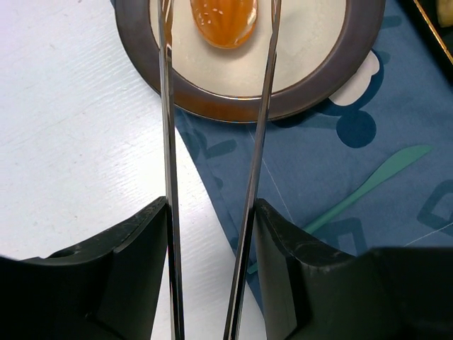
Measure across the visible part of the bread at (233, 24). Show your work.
Real span ≈ 4.9 cm
Endpoints: (195, 24), (255, 24)
Span in the image = 255 - 195 = 60 px
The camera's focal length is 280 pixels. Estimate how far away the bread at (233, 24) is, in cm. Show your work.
Distance = focal length · real span / span in the image = 280 · 4.9 / 60 = 22.9 cm
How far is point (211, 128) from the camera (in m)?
0.25
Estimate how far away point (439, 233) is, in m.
0.23
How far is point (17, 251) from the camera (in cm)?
26.2
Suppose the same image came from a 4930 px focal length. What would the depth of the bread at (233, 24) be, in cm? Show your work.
Distance = focal length · real span / span in the image = 4930 · 4.9 / 60 = 402.6 cm
